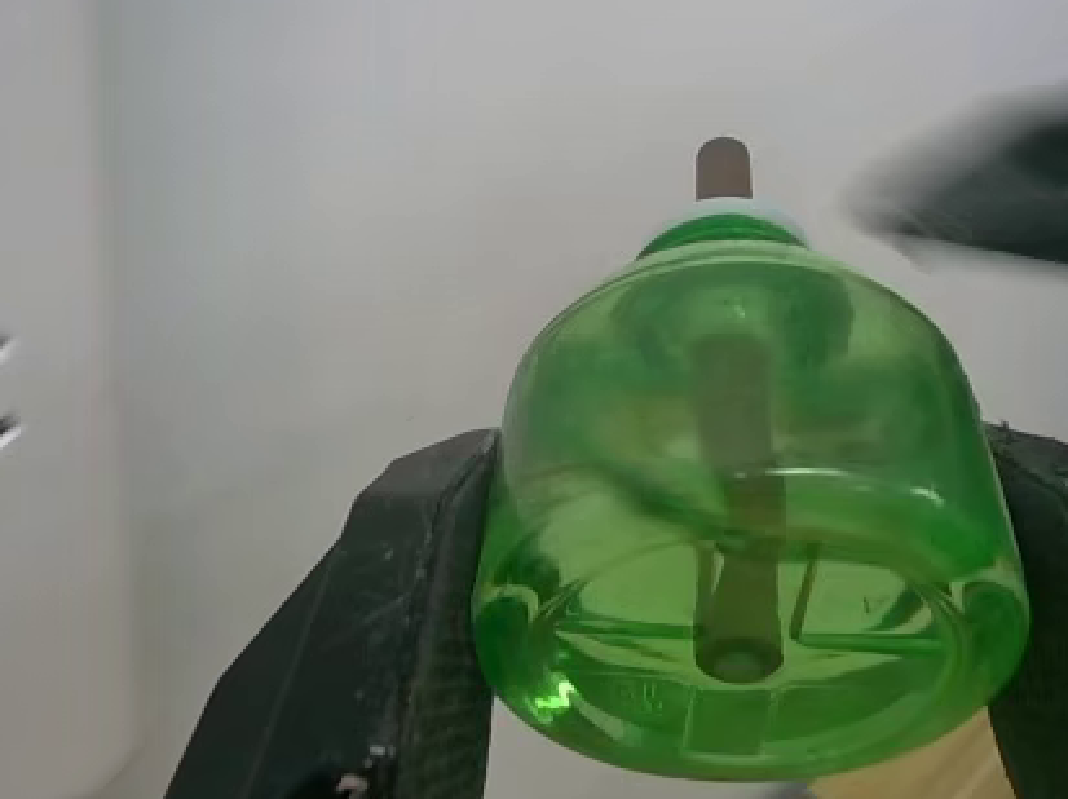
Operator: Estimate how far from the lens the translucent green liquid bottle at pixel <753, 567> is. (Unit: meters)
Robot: 0.073
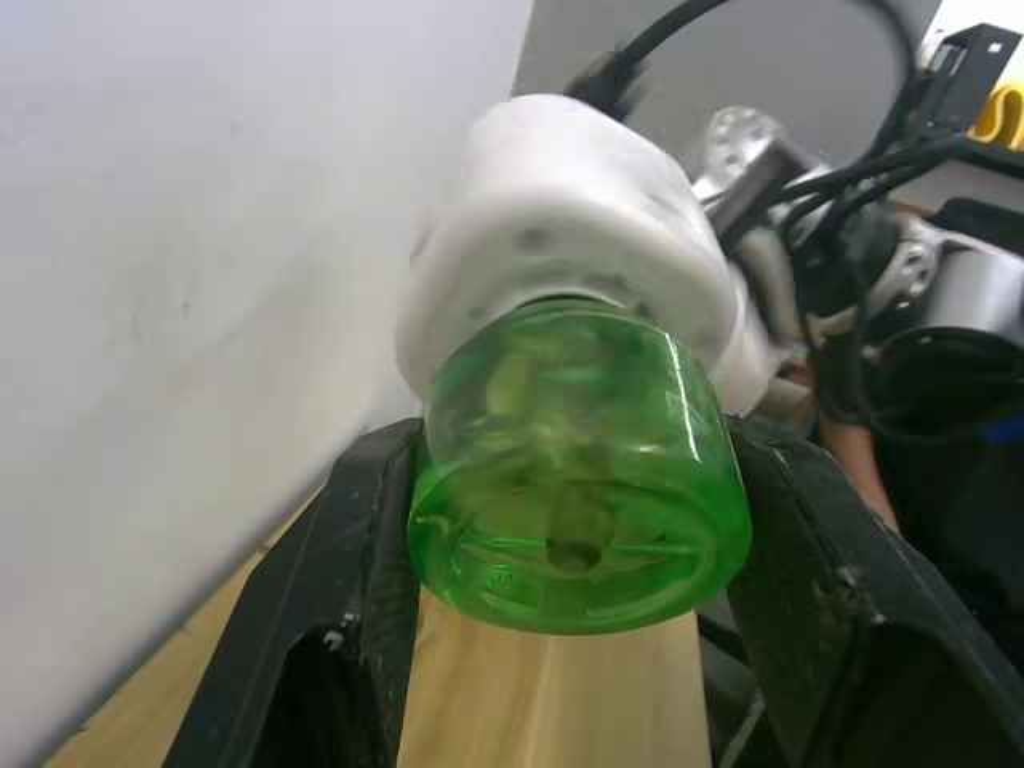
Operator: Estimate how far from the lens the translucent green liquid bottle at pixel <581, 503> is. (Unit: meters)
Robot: 0.071
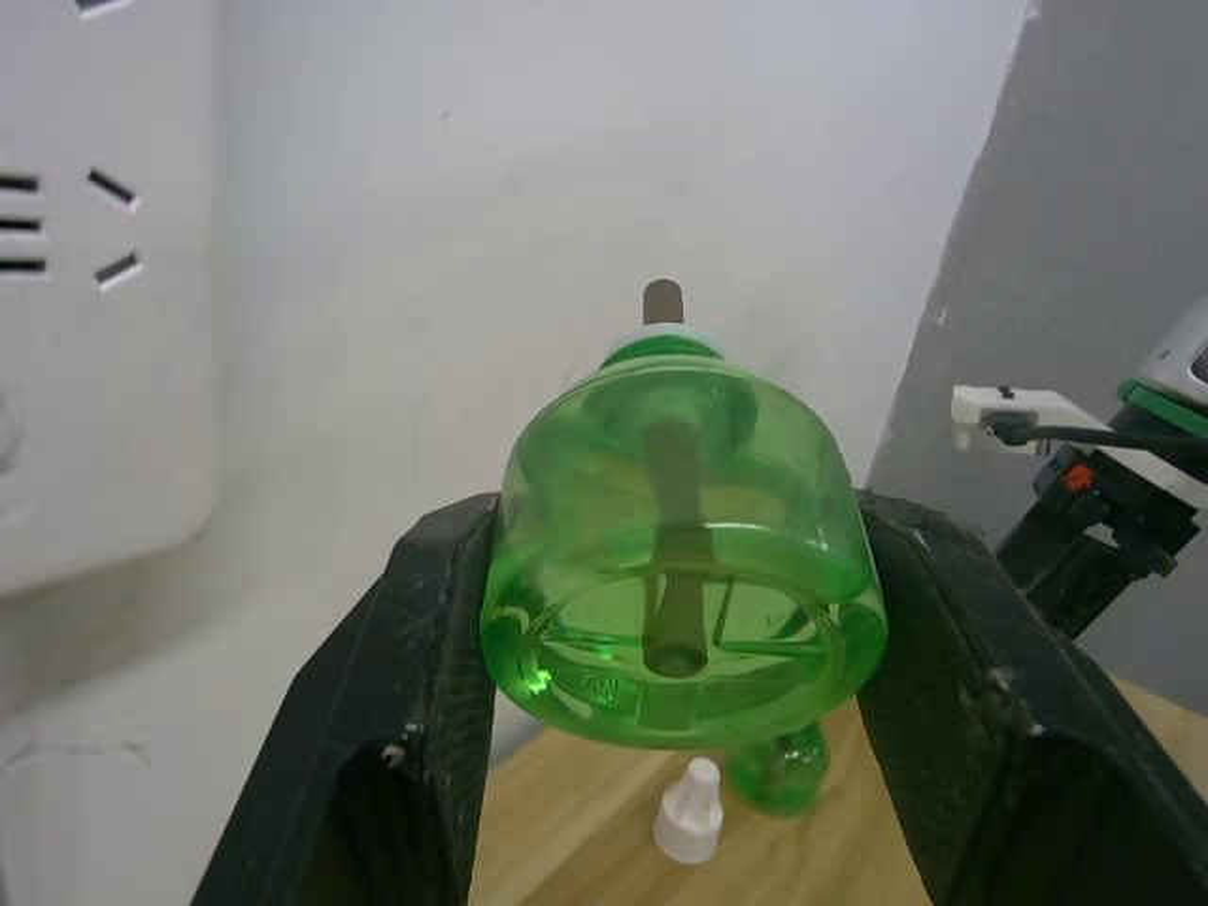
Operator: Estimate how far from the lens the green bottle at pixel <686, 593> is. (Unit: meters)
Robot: 0.074
